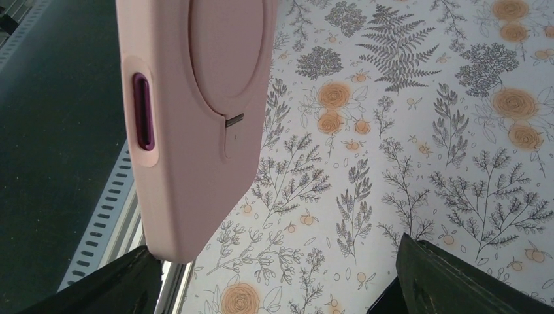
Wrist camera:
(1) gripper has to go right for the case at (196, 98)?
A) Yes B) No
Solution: B
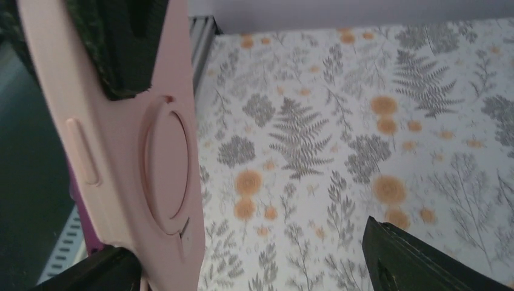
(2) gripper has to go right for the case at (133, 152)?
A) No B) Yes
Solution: A
